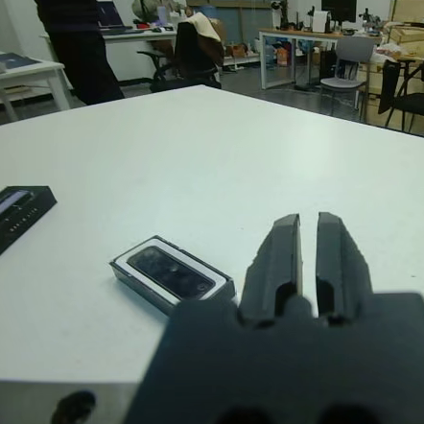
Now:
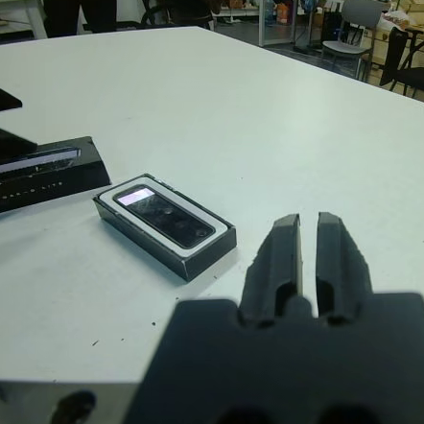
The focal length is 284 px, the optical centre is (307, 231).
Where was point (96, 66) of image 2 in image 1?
[112, 133]
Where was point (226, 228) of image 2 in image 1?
[225, 281]
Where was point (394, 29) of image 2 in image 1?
[387, 61]
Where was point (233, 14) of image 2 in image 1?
[237, 62]
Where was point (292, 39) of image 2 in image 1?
[292, 79]
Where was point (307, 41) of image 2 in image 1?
[307, 79]
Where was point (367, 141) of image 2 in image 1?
[359, 180]
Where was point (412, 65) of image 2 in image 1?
[408, 92]
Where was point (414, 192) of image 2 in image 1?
[404, 226]
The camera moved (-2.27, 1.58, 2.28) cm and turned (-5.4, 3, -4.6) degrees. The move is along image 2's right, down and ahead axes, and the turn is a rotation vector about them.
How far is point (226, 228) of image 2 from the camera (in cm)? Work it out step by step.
Same point in image 1: (225, 281)
Lens distortion: small
Corrected for the turn = (225, 281) rotated by (5.4, -3, 4.6) degrees = (207, 247)
Disparity in x = 207 - 226 = -19 px
Pixels from centre = 207 - 307 = -100 px
Depth = (focal length * move right - pixels from centre * move ahead) / disparity = (284 * (-2.27) - (-100) * 2.28) / (-19) = (-644.68 - (-228)) / (-19) = -416.68 / (-19) = 21.9 cm
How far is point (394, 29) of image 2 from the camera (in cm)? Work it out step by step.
Same point in image 1: (387, 61)
Lens distortion: small
Corrected for the turn = (387, 61) rotated by (5.4, -3, 4.6) degrees = (391, 32)
Disparity in x = 391 - 394 = -3 px, too small to triangulate
Depth ≈ 193.5 cm
